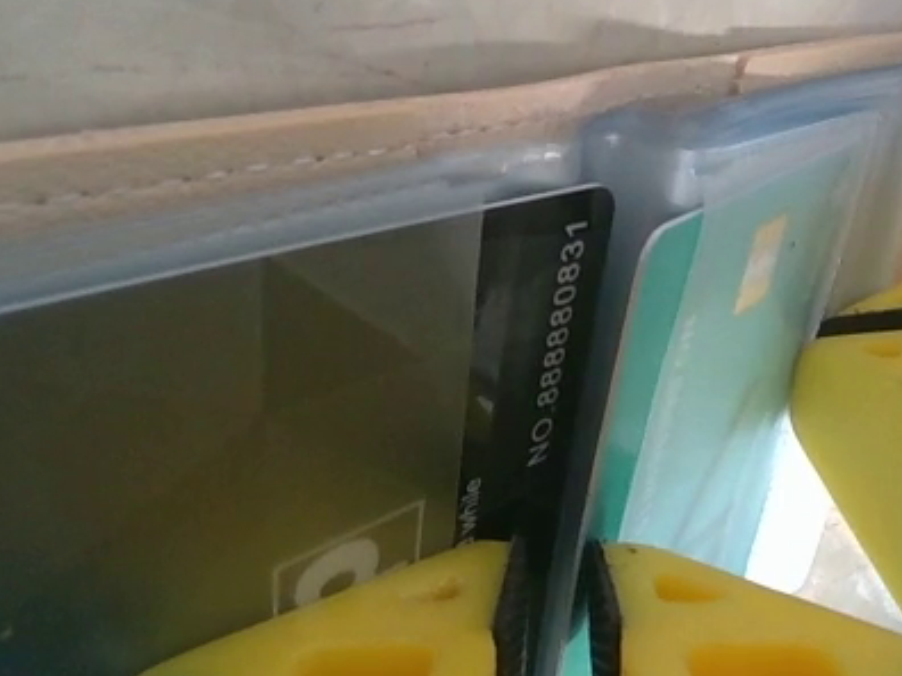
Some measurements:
<question>To move the teal-green card at (711, 363) away from the middle of the image, do I slide it left or right?</question>
<answer>Right</answer>
<question>Which side edge, left or right, could the teal-green card at (711, 363) reach only after the longer sideways trip?</question>
<answer>Left</answer>
<question>Is it false that the teal-green card at (711, 363) is closer to the camera than the dark card at (224, 431)?</question>
<answer>Yes</answer>
